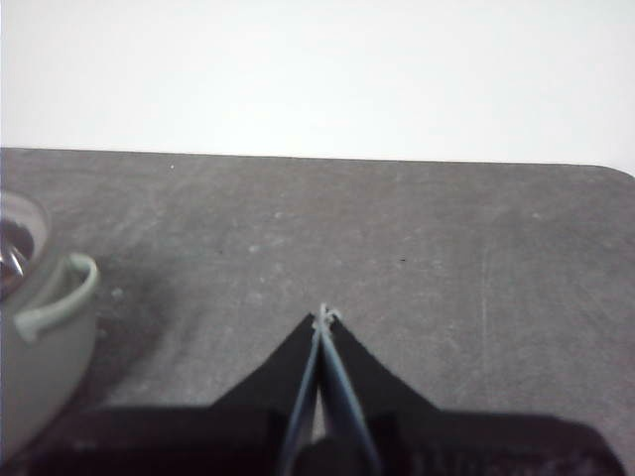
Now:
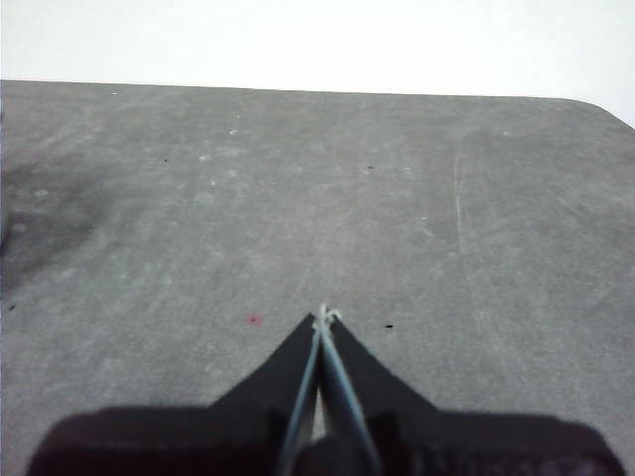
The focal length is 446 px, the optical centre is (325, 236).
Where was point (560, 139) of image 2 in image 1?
[589, 223]
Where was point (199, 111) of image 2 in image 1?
[248, 188]
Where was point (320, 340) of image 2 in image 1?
on the gripper
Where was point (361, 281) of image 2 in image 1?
hidden
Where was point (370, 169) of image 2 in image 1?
[403, 262]
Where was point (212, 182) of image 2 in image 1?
[261, 279]
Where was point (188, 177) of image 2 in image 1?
[239, 271]
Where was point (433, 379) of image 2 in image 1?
out of view
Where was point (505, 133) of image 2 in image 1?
[535, 215]
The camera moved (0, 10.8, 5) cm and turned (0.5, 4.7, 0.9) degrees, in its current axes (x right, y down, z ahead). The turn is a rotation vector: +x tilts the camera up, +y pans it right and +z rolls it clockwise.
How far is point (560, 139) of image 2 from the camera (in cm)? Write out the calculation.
Same point in image 1: (589, 223)
Lens distortion: small
Corrected for the turn = (589, 223) rotated by (-0.5, -4.7, -0.9) degrees = (542, 224)
Shift in y = 224 - 139 = 85 px
Pixels from centre = 224 - 236 = -12 px
Depth = (focal length · move down - pixels from centre · move ahead) / shift = (446 · 10.8 - (-12) · 5) / 85 = (4816.8 - (-60)) / 85 = 4876.8 / 85 = 57.4 cm
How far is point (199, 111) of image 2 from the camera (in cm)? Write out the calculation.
Same point in image 1: (248, 188)
Lens distortion: small
Corrected for the turn = (248, 188) rotated by (-0.5, -4.7, -0.9) degrees = (209, 193)
Shift in y = 193 - 111 = 82 px
Pixels from centre = 193 - 236 = -43 px
Depth = (focal length · move down - pixels from centre · move ahead) / shift = (446 · 10.8 - (-43) · 5) / 82 = (4816.8 - (-215)) / 82 = 5031.8 / 82 = 61.4 cm
